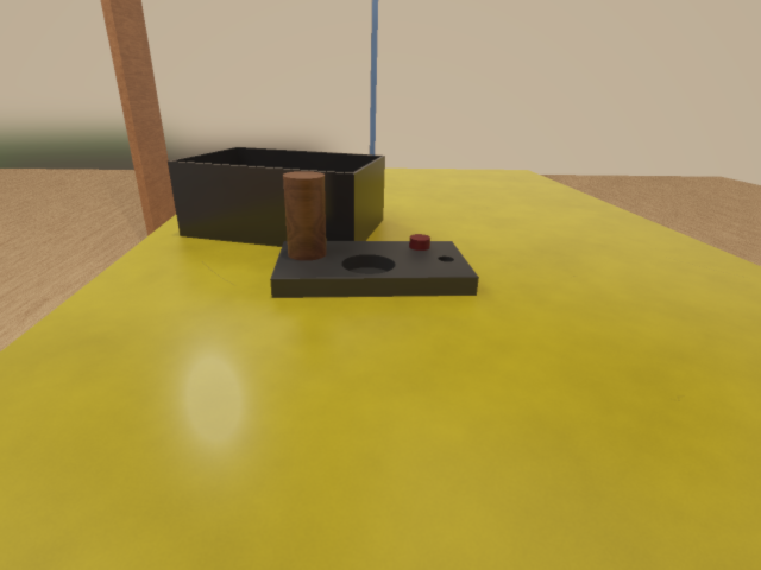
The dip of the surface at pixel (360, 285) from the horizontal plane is 90 deg.
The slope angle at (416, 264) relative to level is 0 deg.
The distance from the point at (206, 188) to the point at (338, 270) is 15.6 cm.
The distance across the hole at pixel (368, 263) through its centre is 3.7 cm.
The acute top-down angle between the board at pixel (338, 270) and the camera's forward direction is 84 deg.
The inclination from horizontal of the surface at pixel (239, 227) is 90 deg.
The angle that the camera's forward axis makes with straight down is 66 deg.
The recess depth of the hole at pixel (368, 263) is 1.0 cm.
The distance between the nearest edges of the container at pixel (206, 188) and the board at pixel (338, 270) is 0.5 cm.
